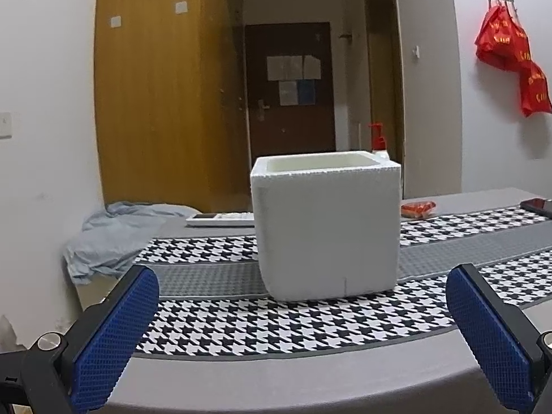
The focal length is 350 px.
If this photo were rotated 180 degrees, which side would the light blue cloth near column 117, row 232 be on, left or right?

right

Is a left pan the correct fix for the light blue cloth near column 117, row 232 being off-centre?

yes

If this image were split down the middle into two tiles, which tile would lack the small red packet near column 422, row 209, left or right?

left

